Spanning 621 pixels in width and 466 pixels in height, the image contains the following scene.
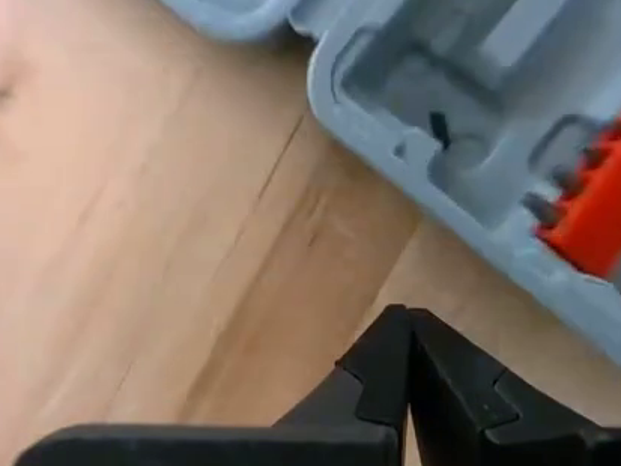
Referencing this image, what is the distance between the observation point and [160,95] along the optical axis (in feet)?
0.438

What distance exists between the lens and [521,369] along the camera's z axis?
120 mm

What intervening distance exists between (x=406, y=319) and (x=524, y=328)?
0.044m

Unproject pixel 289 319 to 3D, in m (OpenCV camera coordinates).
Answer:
(-0.005, 0.023, 0.128)

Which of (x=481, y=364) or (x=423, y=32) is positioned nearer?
(x=481, y=364)

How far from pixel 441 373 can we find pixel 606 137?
74mm

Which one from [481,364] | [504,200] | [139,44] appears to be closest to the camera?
[481,364]

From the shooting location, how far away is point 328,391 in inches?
2.64

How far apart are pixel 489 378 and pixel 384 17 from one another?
0.086 m

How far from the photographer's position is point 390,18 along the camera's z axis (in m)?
0.115

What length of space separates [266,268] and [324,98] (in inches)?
1.79

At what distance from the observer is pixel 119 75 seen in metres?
0.135

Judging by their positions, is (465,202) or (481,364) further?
(465,202)

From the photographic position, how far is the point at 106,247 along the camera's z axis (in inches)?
5.29

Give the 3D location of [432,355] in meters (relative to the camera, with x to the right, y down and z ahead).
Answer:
(0.020, 0.020, 0.079)

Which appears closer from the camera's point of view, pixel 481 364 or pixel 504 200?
pixel 481 364

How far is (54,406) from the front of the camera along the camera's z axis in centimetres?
13.6

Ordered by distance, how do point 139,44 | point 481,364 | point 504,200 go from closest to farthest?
point 481,364 < point 504,200 < point 139,44

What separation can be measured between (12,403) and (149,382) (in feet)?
0.125

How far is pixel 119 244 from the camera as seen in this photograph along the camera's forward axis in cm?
13.4

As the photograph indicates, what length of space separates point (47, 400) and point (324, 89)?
11.0 cm

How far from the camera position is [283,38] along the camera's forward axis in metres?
0.129

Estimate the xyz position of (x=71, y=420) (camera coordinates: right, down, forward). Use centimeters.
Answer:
(-6.3, 5.0, 13.5)
